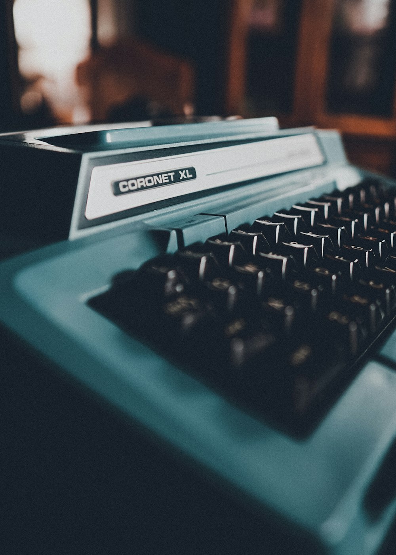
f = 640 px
### How far does the camera sit from pixel (168, 389) in centimeters? Answer in JSON.
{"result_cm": 16.6}

### I'd like the distance from the camera to the typewriter key cap at (227, 250). I need it in centimeters. Answer in JSON.
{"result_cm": 20.9}

### does pixel (50, 387) exceed 10 centimeters in distance from the camera
Answer in JSON.
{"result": true}

### What distance is pixel (175, 164) from the camera at in centimeters? Answer in JSON.
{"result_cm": 24.4}

